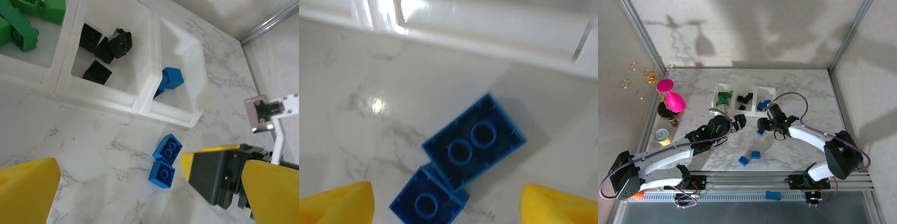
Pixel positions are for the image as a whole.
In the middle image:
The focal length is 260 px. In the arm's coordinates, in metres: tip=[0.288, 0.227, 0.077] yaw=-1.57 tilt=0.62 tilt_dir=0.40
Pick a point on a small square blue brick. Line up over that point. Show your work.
Small square blue brick: pixel (428, 204)
Going straight down, the gripper lands at: (469, 176)
Gap right in the image: about -0.024 m
Gap up in the image: about -0.017 m
Image right, in the arm's axes = (cos(yaw), sin(yaw)) = (cos(-1.57), sin(-1.57)) = (0.001, -1.000)
Image up, in the arm's axes = (-sin(yaw), cos(yaw)) = (1.000, 0.001)
Move = gap right * image right + gap up * image up = -0.024 * (0.001, -1.000) + (-0.017) * (1.000, 0.001) = (-0.017, 0.024) m
New position = tip + move = (0.288, 0.227) + (-0.017, 0.024) = (0.271, 0.251) m
Distance to move = sqrt((-0.017)^2 + 0.024^2) = 0.029 m
Lined up before the move (within 0.02 m)? 0.029 >= 0.02, so no
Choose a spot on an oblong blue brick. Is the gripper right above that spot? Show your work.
Oblong blue brick: pixel (474, 140)
Going straight down, the gripper lands at: (469, 176)
Gap right in the image: about 0.003 m
Gap up in the image: about 0.019 m
Image right, in the arm's axes = (cos(yaw), sin(yaw)) = (cos(-1.57), sin(-1.57)) = (0.001, -1.000)
Image up, in the arm's axes = (-sin(yaw), cos(yaw)) = (1.000, 0.001)
Move = gap right * image right + gap up * image up = 0.003 * (0.001, -1.000) + 0.019 * (1.000, 0.001) = (0.019, -0.003) m
New position = tip + move = (0.288, 0.227) + (0.019, -0.003) = (0.307, 0.224) m
Distance to move = sqrt(0.019^2 + (-0.003)^2) = 0.019 m
Lined up (within 0.02 m)? 0.019 < 0.02, so yes
